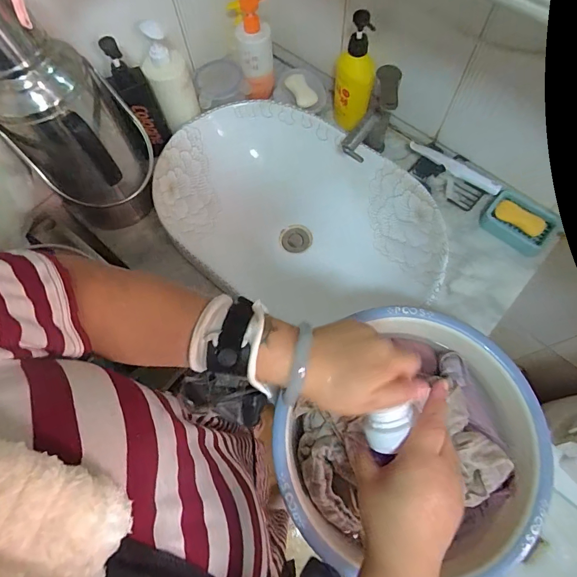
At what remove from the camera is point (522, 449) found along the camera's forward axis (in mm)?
518

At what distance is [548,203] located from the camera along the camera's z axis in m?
0.716

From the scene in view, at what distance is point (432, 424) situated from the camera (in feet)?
1.120

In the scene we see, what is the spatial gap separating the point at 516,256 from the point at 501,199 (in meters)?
0.112

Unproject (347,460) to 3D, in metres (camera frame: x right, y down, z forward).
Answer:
(0.073, 0.213, 0.482)

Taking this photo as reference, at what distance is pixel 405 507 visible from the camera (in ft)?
1.022

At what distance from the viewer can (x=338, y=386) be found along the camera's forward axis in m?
0.331

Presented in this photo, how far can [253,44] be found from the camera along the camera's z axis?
754mm

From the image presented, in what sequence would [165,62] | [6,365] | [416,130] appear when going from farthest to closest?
[416,130]
[165,62]
[6,365]

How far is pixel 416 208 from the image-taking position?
0.741 metres

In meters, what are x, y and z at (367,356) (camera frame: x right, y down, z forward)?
(0.067, 0.058, 0.333)

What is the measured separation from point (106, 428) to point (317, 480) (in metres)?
0.321

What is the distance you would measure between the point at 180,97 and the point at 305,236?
14.74 inches

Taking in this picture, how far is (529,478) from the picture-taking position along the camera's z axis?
1.632ft

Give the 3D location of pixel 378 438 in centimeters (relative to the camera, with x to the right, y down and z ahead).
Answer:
(8.2, 13.6, 35.5)

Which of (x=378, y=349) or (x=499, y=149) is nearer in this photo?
(x=378, y=349)

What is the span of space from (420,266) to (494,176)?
24.3cm

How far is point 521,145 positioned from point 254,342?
66.9 cm

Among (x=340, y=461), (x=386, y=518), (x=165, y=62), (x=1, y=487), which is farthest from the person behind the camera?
(x=165, y=62)

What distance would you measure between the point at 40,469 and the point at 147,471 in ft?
0.312

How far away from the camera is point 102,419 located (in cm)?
25.5

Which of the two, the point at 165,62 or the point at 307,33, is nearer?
the point at 165,62

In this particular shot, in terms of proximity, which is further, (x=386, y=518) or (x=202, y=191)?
(x=202, y=191)
